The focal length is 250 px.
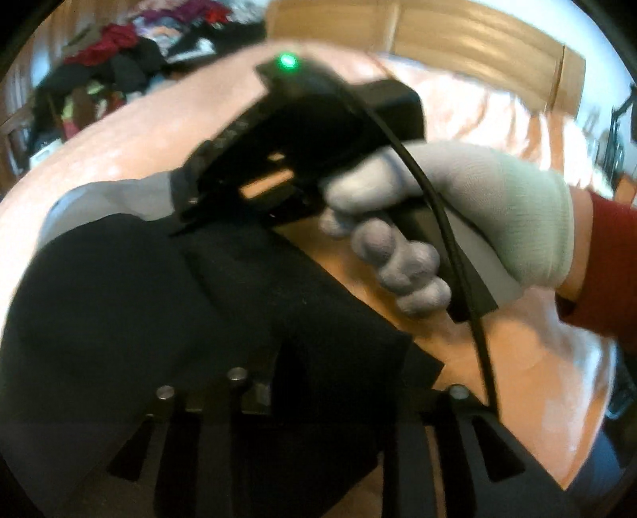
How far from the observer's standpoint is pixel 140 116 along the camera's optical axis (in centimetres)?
42.4

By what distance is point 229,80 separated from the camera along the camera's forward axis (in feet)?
1.727

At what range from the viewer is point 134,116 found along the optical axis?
435 mm

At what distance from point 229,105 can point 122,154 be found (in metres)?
0.234

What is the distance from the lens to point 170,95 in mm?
532

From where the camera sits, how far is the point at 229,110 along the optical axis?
377 mm

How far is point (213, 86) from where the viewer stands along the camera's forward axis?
508 mm

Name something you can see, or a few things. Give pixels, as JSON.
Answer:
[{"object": "peach bedsheet", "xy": [517, 358]}, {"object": "white glove", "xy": [477, 207]}, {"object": "grey band", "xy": [119, 199]}, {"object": "black garment", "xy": [119, 299]}]

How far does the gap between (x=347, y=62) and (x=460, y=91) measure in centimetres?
28.5

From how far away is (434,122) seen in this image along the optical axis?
0.367m

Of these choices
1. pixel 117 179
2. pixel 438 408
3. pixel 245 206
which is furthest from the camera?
pixel 117 179

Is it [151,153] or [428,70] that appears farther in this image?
[428,70]

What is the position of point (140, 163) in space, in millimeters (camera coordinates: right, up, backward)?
(-268, 155, -274)

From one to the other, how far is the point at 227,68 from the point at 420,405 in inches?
40.38

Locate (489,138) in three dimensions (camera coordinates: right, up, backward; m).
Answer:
(0.335, 0.247, -0.336)

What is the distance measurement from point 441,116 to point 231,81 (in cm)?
55.9

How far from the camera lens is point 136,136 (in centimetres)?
33.8

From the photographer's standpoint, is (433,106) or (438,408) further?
(433,106)
